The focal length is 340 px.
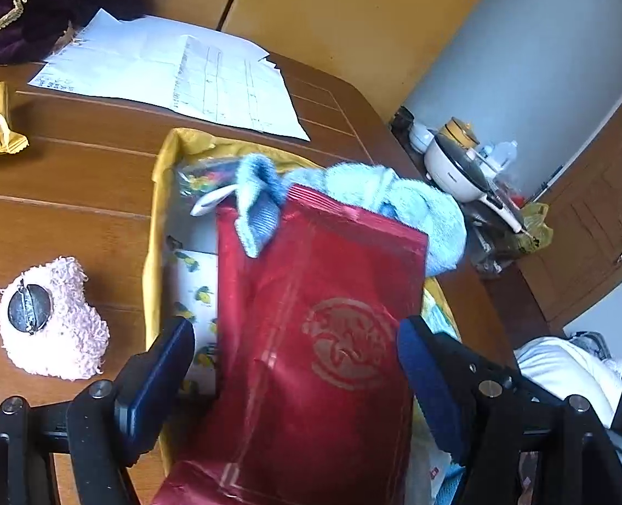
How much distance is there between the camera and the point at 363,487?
3.76 inches

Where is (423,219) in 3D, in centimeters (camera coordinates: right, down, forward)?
(7.2, -2.1, 20.8)

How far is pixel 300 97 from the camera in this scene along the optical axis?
0.423 m

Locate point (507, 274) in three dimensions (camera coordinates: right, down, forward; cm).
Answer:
(145.8, 18.0, 221.0)

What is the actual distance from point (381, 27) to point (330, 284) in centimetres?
58.2

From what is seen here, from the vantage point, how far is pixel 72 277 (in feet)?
0.407

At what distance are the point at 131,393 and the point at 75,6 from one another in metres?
0.439

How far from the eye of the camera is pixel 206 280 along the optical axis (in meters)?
0.153

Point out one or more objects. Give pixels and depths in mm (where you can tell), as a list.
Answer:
- yellow box (155, 255)
- red packet (312, 365): 118 mm

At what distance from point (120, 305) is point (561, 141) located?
2566 millimetres

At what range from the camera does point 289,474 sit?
9.1 cm

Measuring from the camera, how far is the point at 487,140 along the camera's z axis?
5.219 ft

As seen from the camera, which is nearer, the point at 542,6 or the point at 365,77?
the point at 365,77

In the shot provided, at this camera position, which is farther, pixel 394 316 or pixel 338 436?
pixel 394 316

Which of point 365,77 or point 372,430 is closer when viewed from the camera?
point 372,430

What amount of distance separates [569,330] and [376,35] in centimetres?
252.7

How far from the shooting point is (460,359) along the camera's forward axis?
0.089 meters

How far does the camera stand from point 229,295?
0.140 m
